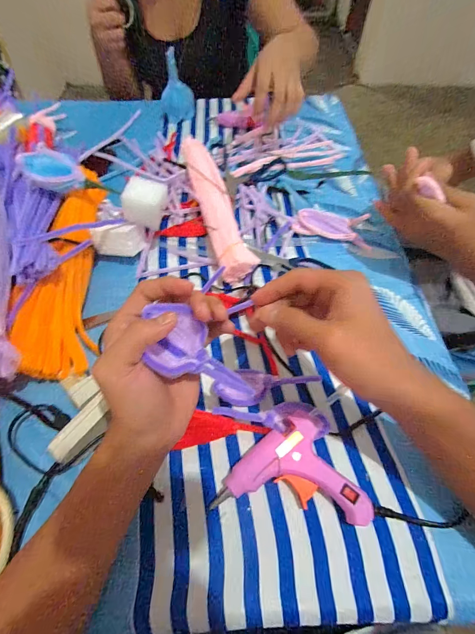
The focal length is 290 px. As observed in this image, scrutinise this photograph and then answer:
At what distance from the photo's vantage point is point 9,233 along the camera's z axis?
0.350 m

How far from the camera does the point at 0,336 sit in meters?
0.292

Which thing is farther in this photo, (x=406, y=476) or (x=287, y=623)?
(x=406, y=476)

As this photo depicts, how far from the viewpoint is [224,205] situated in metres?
0.437

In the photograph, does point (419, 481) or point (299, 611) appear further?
point (419, 481)

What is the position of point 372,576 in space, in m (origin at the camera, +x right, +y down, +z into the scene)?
(0.118, 0.227, 0.249)

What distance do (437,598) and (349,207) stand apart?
0.506 m

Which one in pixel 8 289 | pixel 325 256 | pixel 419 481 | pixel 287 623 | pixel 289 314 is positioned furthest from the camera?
pixel 325 256

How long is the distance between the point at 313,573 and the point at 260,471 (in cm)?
9.3

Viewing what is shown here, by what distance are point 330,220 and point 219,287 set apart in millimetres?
209

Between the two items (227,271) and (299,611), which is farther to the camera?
(227,271)

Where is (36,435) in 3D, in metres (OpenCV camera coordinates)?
(-0.215, 0.127, 0.305)

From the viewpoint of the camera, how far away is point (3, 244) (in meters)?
0.338

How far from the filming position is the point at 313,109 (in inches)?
26.09

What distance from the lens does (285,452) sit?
0.274 m

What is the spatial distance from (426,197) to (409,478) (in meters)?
0.303

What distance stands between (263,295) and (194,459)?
0.187m

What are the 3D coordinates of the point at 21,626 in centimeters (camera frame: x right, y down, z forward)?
(-14.6, 20.8, 19.2)

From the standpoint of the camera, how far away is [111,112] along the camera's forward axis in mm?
650

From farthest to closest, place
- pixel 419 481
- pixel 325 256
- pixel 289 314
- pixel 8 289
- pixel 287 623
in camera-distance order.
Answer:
1. pixel 325 256
2. pixel 8 289
3. pixel 419 481
4. pixel 287 623
5. pixel 289 314

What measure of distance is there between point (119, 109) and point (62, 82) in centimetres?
211.9

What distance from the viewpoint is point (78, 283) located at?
1.204 feet

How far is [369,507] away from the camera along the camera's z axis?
10.11 inches
